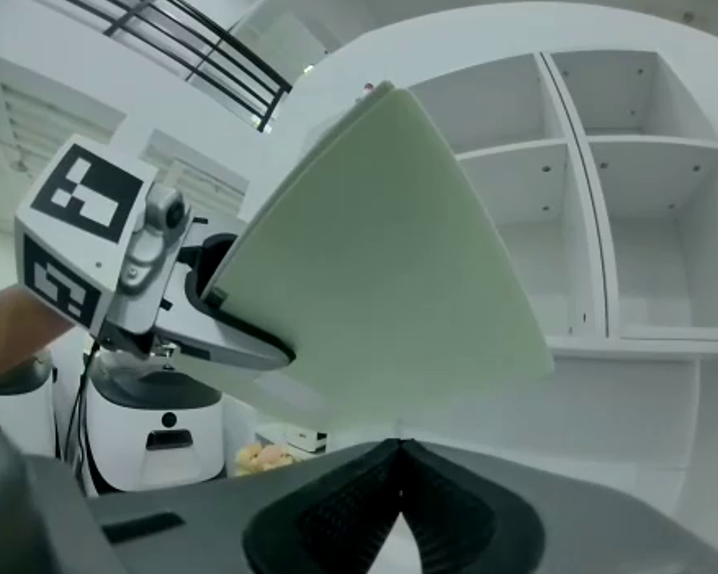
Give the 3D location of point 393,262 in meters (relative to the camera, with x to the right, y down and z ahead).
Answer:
(0.017, -0.012, 0.122)

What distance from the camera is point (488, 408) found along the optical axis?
1.518 feet

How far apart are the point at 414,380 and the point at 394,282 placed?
0.338 ft

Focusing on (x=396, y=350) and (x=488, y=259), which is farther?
(x=396, y=350)

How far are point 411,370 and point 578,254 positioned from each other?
13.84 inches

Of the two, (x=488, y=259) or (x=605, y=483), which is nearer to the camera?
(x=488, y=259)

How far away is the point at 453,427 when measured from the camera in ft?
1.629

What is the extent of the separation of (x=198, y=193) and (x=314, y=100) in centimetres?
158.8

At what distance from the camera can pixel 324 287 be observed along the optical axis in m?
0.138

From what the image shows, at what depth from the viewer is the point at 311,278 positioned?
0.136 metres

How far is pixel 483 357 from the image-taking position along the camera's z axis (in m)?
0.160

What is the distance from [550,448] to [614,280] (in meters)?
0.392

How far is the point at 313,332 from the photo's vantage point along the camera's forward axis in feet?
0.543

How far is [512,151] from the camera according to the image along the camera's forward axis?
13.44 inches

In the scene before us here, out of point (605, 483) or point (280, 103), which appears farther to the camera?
point (280, 103)

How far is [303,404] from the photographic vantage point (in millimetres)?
250

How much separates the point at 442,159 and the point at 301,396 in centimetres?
23.4

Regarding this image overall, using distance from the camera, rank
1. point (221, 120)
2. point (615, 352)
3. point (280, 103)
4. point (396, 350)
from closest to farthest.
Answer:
point (396, 350)
point (615, 352)
point (221, 120)
point (280, 103)

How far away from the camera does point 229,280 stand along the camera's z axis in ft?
0.475

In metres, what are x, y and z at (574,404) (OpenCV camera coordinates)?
(0.437, 0.234, 0.352)

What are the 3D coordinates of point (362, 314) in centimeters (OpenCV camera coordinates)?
(0.2, 1.7, 14.8)

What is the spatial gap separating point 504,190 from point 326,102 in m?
1.515

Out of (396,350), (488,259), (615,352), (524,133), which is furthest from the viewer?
(524,133)
